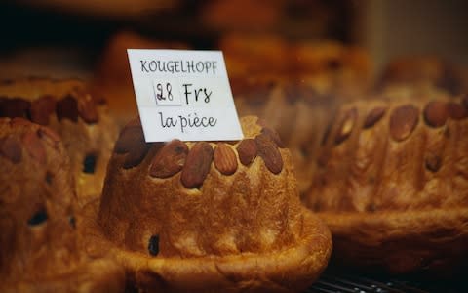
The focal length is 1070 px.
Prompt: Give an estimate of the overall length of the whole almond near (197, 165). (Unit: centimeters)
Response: 2.6 centimeters, roughly.

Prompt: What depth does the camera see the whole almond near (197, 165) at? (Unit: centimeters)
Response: About 57.5 centimeters.

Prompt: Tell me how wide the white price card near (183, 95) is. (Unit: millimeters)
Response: 61 millimeters wide.

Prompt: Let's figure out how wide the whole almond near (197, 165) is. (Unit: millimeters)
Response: Approximately 14 millimeters.

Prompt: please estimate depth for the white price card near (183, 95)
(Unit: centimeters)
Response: 59.8 centimeters, roughly.

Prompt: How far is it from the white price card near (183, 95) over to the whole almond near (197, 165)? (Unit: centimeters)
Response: approx 4.6 centimeters

